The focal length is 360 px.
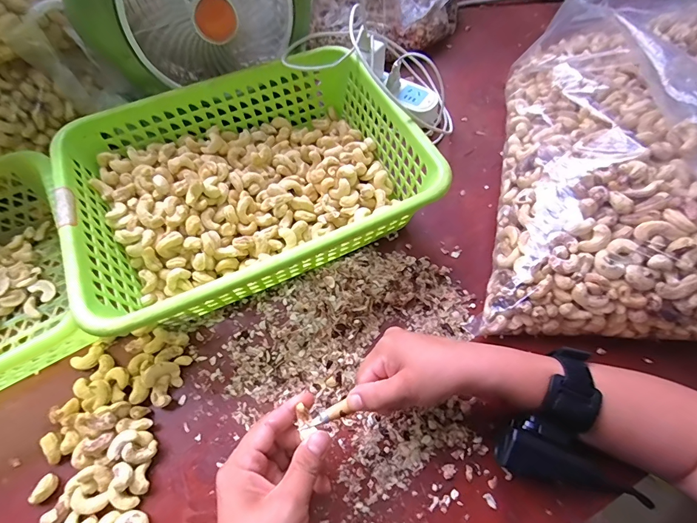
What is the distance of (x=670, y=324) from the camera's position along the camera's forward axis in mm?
321

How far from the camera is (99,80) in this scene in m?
0.46

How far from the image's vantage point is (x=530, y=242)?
1.127 ft

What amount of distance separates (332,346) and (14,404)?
0.31 metres

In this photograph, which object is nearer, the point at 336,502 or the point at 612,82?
the point at 336,502

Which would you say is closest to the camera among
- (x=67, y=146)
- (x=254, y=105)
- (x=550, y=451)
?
(x=550, y=451)

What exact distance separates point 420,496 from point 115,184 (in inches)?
17.09

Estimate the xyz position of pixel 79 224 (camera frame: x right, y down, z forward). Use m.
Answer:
(-0.249, -0.034, 0.336)

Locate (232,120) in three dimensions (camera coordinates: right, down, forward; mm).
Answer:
(-146, -178, 457)

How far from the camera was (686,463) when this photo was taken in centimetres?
25.5

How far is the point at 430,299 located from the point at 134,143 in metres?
0.38

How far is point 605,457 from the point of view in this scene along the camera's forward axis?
0.29 m

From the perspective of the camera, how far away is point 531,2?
65.5 cm

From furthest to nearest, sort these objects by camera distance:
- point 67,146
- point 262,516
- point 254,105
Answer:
point 254,105
point 67,146
point 262,516

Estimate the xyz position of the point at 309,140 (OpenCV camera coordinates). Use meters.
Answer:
(-0.051, -0.157, 0.471)

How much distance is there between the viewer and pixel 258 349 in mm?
361

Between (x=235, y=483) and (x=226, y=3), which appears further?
(x=226, y=3)

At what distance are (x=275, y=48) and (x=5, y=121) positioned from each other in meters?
0.33

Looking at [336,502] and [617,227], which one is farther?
[617,227]

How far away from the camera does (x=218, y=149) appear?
43.6 centimetres

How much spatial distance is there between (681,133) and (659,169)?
3.4 cm

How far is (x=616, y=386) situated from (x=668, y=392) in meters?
0.04

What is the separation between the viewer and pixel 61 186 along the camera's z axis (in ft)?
1.14
